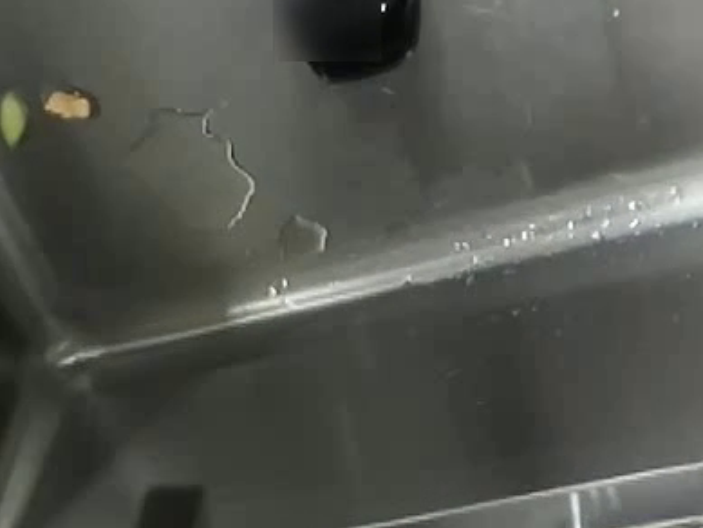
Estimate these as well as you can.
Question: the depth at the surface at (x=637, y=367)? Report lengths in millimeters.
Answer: ~533 mm.

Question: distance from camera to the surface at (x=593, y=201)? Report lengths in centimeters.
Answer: ~60.2 cm.

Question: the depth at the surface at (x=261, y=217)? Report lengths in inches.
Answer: ~24.2 in.

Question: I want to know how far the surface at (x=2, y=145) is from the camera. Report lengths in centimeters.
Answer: ~60.3 cm.

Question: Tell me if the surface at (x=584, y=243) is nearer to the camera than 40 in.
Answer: Yes.

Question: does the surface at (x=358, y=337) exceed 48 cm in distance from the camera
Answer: Yes.

